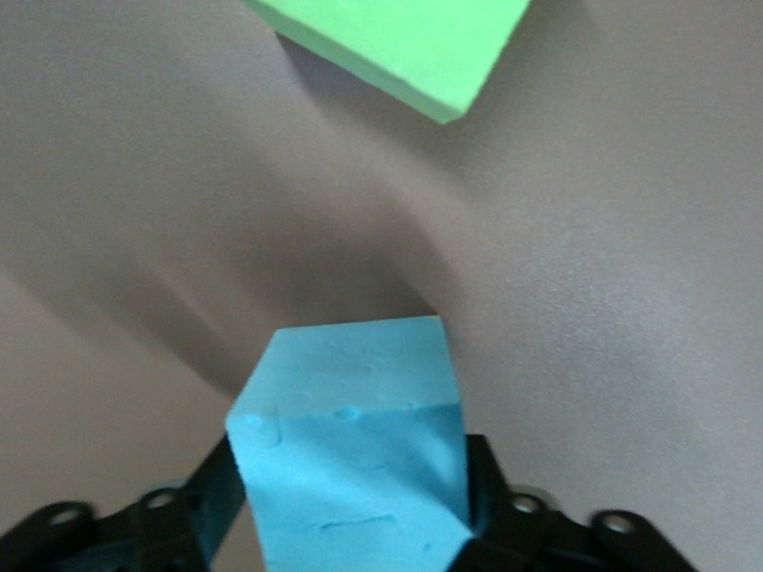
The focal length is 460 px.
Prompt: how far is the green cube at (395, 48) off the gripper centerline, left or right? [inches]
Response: 0.5 inches to the right

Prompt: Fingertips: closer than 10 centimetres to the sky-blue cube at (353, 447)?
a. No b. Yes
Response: b

